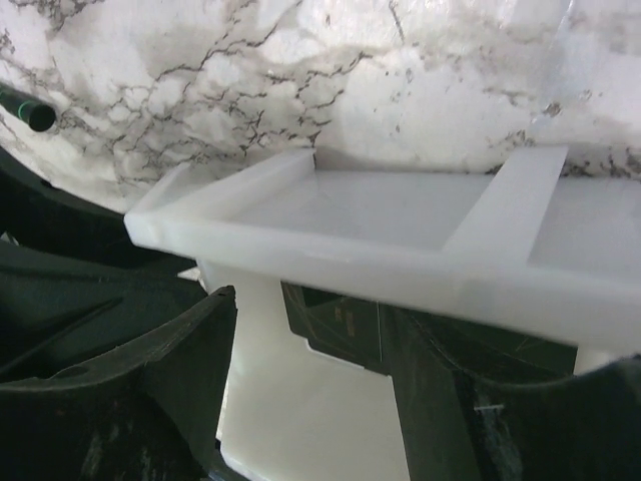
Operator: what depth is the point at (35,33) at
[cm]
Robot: around 24.3 cm
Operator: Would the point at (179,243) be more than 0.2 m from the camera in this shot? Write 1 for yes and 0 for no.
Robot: 0
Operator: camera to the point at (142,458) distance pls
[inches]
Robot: around 2.9 in
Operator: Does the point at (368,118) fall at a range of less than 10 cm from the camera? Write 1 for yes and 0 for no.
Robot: 0
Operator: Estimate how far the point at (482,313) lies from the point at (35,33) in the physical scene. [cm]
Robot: around 30.4 cm
